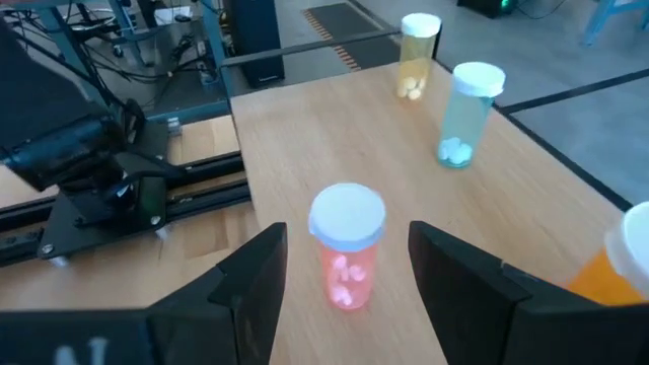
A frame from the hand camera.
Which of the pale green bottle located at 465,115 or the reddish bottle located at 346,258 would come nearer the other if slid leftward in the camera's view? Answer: The pale green bottle
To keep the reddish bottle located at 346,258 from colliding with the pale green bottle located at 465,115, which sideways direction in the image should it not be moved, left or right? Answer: Right
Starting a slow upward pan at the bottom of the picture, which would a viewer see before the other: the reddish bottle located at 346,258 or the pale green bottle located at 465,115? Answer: The reddish bottle
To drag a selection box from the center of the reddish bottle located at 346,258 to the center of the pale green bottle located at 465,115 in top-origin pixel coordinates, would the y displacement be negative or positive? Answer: Negative
